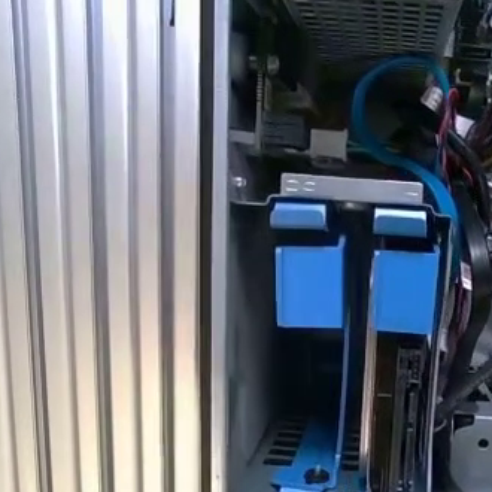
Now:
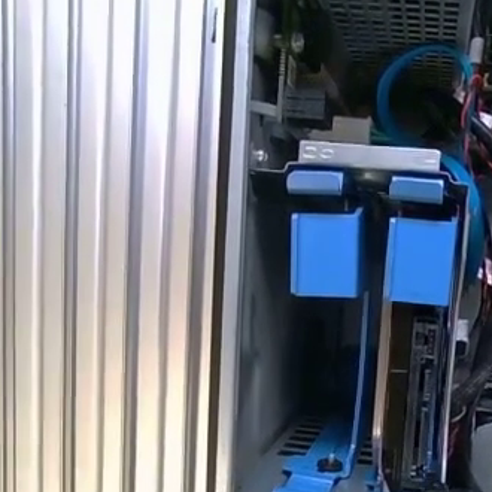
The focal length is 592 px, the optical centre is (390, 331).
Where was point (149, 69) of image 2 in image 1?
[105, 56]
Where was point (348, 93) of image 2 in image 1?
[320, 96]
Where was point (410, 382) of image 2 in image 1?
[396, 405]
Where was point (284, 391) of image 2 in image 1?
[266, 400]
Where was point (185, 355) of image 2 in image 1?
[159, 352]
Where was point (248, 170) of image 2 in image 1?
[230, 203]
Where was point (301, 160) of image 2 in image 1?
[284, 193]
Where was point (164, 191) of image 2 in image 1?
[128, 186]
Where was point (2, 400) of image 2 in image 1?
out of view
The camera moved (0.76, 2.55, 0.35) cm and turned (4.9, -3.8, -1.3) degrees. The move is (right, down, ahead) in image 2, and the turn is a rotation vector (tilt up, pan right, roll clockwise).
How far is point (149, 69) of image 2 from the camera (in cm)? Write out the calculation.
Match in image 1: (105, 56)
Lens distortion: small
With the camera's turn undone = (105, 56) rotated by (-4.9, 3.8, 1.3) degrees = (166, 117)
Shift in y = 117 - 69 = 48 px
Pixels from centre = 117 - 331 = -214 px
Depth = (focal length * move down - pixels from centre * move ahead) / shift = (592 * 2.55 - (-214) * 0.35) / 48 = (1509.6 - (-74.9)) / 48 = 1584.5 / 48 = 33.0 cm
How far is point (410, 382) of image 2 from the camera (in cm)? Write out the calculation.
Match in image 1: (396, 405)
Lens distortion: small
With the camera's turn undone = (396, 405) rotated by (-4.9, 3.8, 1.3) degrees = (433, 458)
Shift in y = 458 - 382 = 76 px
Pixels from centre = 458 - 331 = 127 px
Depth = (focal length * move down - pixels from centre * move ahead) / shift = (592 * 2.55 - 127 * 0.35) / 76 = (1509.6 - 44.45) / 76 = 1465.15 / 76 = 19.3 cm
